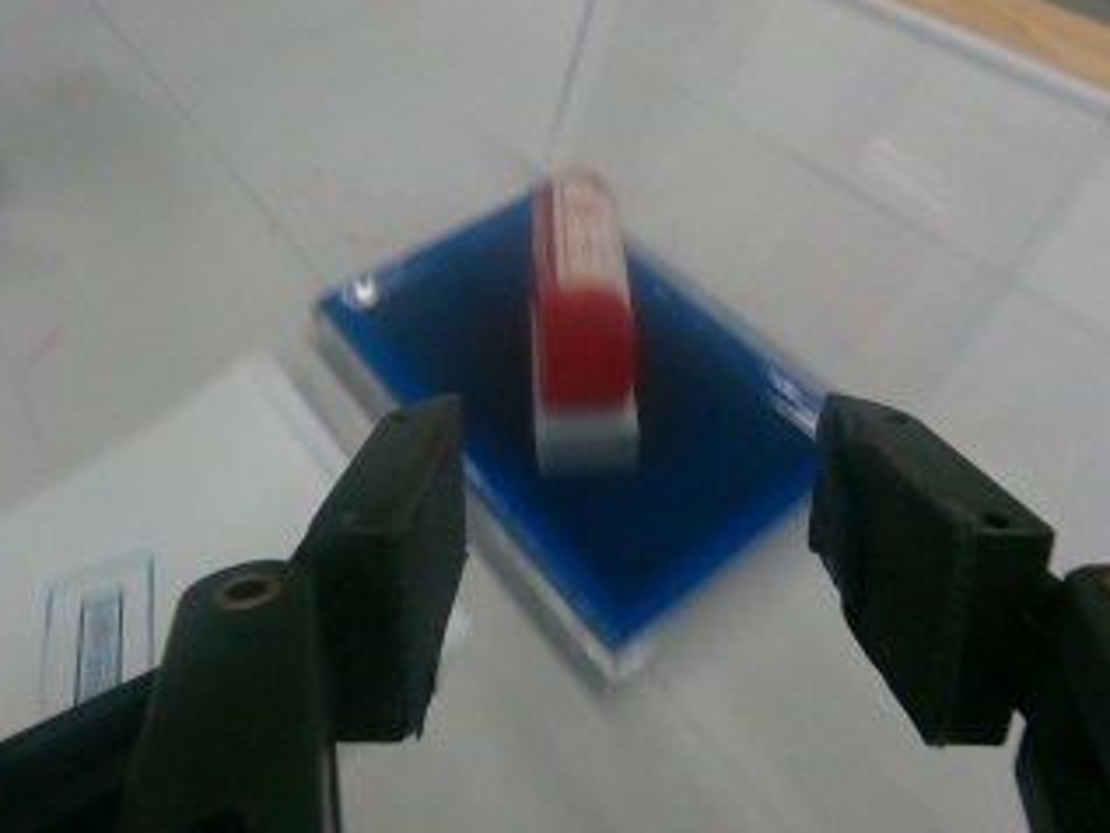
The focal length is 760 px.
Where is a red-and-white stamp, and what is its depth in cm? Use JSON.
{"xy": [586, 327], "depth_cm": 16.3}
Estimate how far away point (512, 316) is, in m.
0.213
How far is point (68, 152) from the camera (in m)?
0.294
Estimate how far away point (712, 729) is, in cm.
16.0
